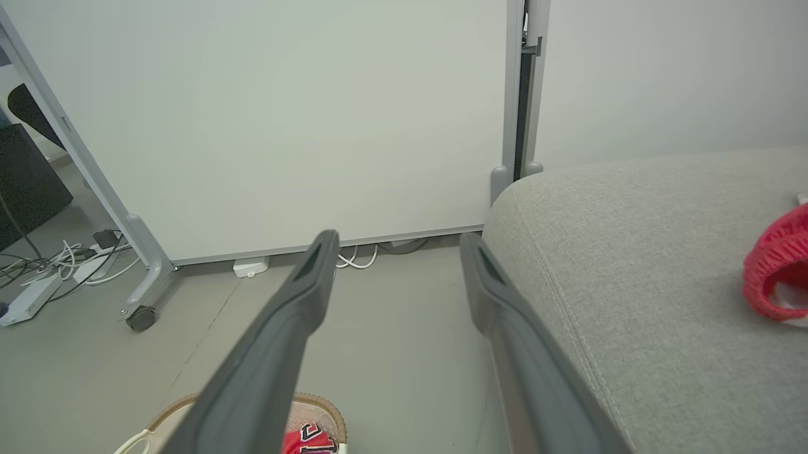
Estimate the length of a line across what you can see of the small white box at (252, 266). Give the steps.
True size: about 9.6 cm
Edge pixels: (233, 269), (267, 265)
Apparent size = sqrt((267 - 233)^2 + (269 - 265)^2) = 34 px
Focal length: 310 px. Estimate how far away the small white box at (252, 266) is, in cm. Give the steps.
Distance = focal length * true size / apparent size = 310 * 9.6 / 34 = 87.5 cm
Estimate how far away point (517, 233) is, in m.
0.37
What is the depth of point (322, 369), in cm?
61.7
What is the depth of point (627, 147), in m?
0.69
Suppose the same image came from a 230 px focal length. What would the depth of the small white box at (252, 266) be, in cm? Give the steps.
Distance = focal length * true size / apparent size = 230 * 9.6 / 34 = 64.9 cm
